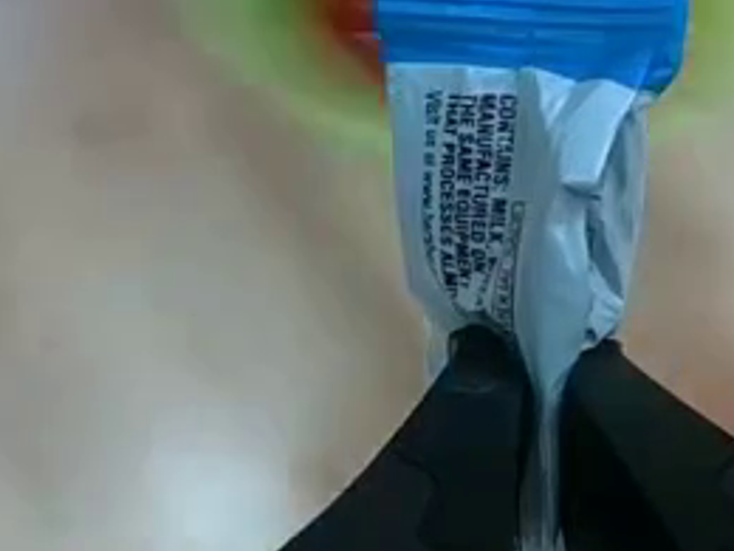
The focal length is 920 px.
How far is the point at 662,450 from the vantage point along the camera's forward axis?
74 mm

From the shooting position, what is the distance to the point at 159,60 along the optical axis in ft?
1.061

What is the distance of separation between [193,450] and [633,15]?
0.778ft

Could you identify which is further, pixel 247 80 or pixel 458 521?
pixel 247 80

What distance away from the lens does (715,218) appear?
30.9 centimetres

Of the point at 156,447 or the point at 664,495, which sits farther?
the point at 156,447

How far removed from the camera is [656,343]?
30.3cm

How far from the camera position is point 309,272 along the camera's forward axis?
0.310 meters

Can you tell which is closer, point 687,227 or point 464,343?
point 464,343

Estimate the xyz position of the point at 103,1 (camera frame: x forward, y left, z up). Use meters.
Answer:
(0.327, 0.091, 0.096)

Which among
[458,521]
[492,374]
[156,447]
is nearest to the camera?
[458,521]

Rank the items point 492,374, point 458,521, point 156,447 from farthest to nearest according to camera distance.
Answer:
point 156,447 > point 492,374 > point 458,521

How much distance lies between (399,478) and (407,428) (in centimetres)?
1.0

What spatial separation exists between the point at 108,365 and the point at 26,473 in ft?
0.133

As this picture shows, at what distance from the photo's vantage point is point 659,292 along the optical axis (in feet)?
1.002

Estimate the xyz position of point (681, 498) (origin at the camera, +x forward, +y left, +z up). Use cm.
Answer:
(6.7, -2.3, -1.6)

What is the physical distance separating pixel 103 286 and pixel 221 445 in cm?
6.5

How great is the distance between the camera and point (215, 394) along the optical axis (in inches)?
12.03

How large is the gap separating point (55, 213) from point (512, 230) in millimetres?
246

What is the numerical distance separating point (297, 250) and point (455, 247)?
0.210 metres

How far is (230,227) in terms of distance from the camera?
314 millimetres

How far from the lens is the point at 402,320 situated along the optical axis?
0.307 m

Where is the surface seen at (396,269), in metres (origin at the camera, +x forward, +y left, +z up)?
(0.310, -0.010, 0.002)
